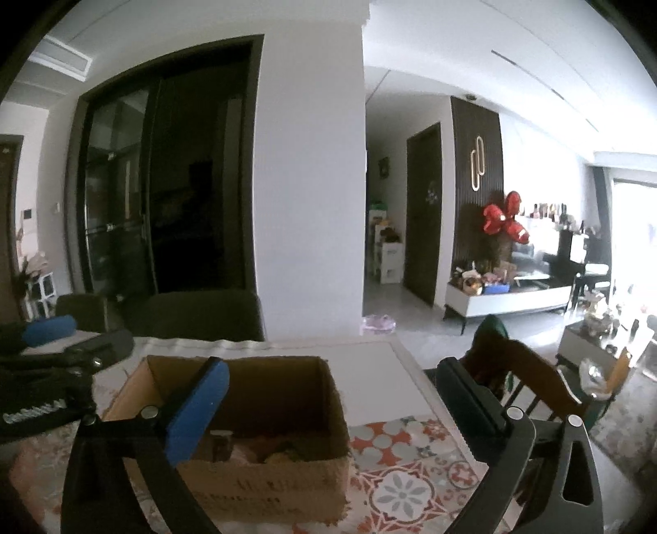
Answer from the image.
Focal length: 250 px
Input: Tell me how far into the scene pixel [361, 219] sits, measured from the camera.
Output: 1.34 meters.
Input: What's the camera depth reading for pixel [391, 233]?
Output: 3.65 meters.
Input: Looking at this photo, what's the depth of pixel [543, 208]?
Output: 2.17 meters.
